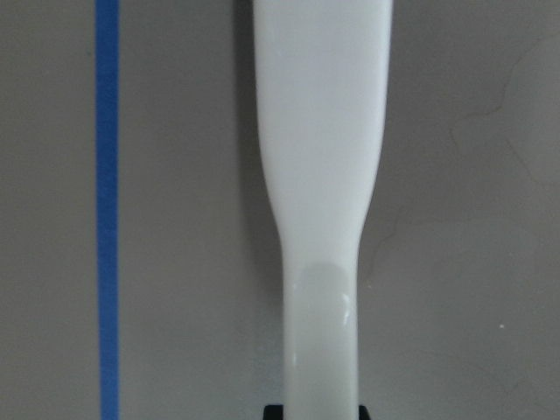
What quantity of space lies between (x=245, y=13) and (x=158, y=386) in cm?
18.6

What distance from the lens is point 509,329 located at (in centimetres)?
20.4

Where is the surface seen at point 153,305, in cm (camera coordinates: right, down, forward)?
(-6.3, 4.8, 20.1)

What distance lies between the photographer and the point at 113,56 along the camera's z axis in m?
0.172

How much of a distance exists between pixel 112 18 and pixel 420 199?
155 millimetres

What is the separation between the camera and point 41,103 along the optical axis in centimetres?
17.7

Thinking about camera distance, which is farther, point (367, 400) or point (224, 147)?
point (367, 400)

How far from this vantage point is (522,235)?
0.192 m

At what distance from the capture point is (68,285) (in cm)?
19.8

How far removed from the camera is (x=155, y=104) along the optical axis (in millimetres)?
177

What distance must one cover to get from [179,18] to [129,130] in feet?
0.172

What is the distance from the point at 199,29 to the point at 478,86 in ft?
0.398

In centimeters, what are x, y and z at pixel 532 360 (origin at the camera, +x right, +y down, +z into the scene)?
(13.0, 7.9, 20.9)

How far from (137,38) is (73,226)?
91 millimetres

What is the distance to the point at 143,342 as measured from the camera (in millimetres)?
206

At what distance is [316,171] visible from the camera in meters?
0.148

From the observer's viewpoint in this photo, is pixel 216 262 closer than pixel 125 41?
No

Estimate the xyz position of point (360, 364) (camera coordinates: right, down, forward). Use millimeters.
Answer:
(41, 81, 209)

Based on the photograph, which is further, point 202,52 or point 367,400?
point 367,400

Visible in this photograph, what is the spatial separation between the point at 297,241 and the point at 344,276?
2.3 centimetres

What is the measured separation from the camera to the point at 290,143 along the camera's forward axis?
14.7cm
